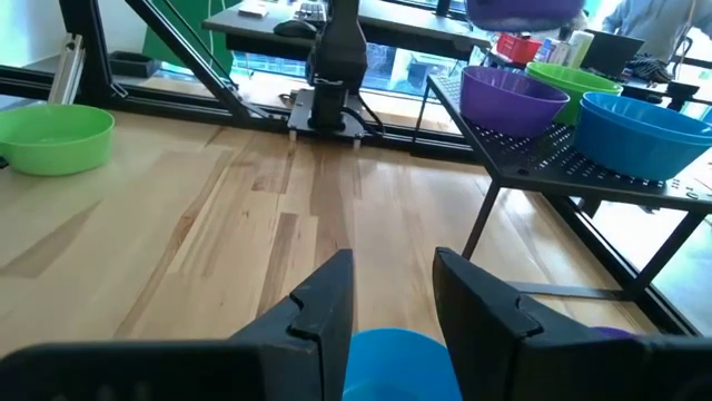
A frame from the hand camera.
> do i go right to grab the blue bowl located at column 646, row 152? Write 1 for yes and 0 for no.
1
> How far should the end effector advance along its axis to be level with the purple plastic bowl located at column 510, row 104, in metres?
0.28 m
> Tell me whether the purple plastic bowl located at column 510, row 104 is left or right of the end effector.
right
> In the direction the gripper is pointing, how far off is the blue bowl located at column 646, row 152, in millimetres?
224 mm
